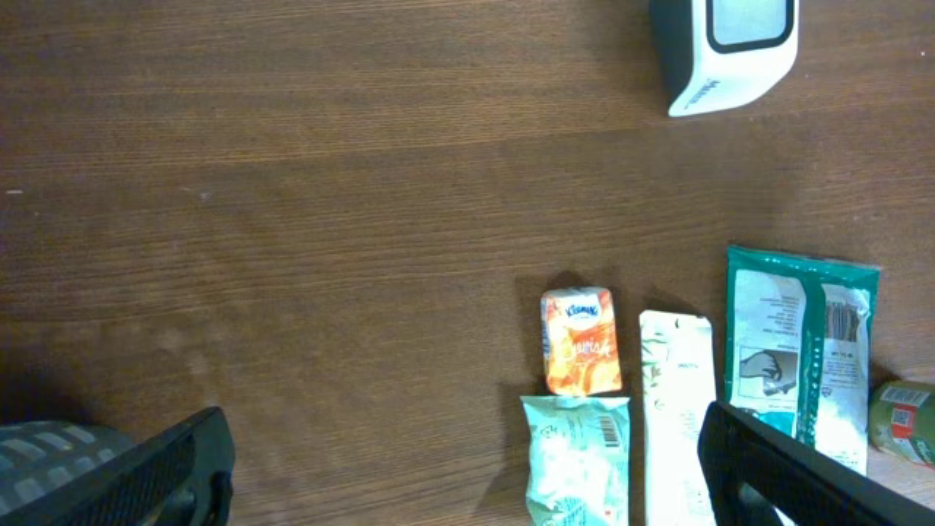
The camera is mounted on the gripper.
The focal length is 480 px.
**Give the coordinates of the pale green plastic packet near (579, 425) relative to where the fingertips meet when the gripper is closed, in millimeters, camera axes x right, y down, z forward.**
(81, 84, 248)

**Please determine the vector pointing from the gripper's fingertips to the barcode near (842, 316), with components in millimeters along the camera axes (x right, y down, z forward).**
(313, 10, 298)

